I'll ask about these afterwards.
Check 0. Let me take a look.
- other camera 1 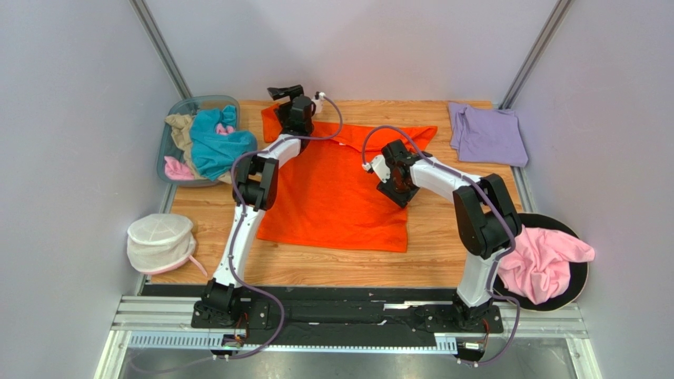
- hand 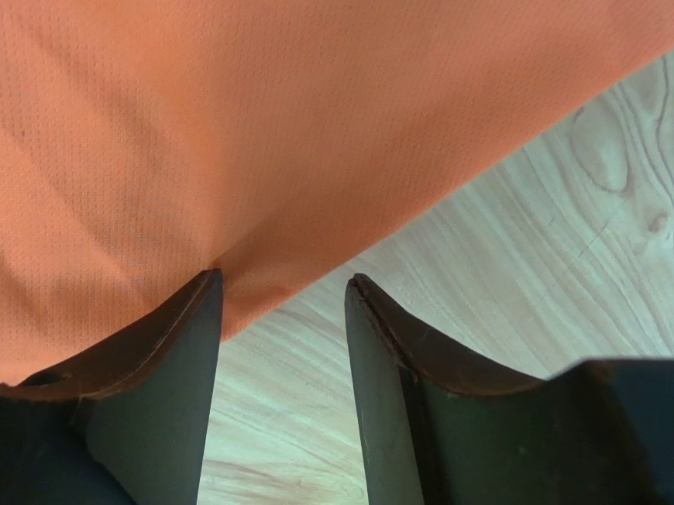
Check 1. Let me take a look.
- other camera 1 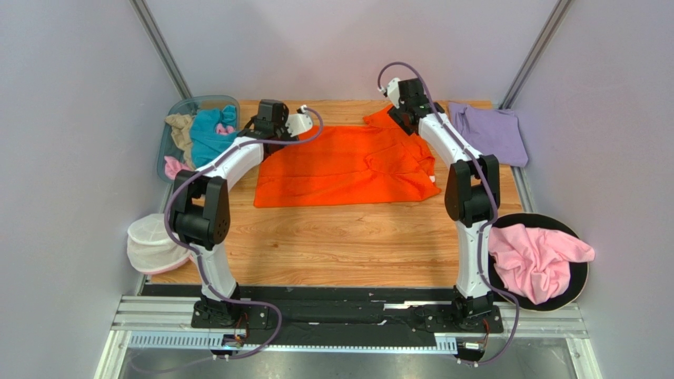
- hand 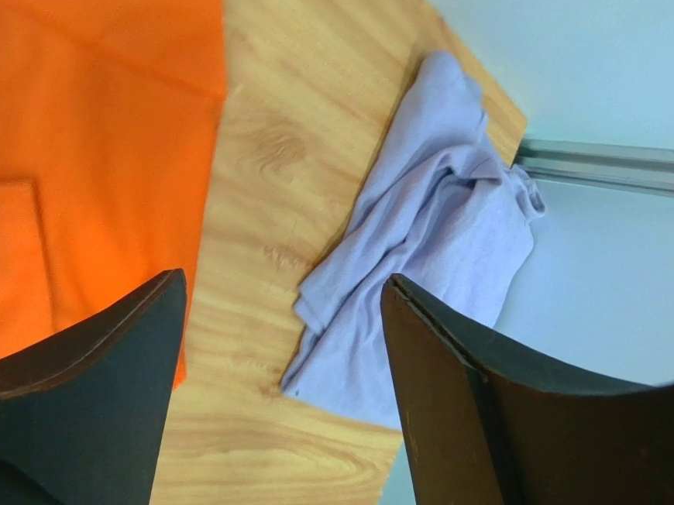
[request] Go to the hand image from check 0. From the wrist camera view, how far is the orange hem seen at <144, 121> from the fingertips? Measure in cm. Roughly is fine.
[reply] ~6 cm
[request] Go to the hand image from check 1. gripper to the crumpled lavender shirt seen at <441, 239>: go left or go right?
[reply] right
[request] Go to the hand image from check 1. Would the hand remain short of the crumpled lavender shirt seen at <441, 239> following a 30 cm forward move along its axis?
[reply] nope
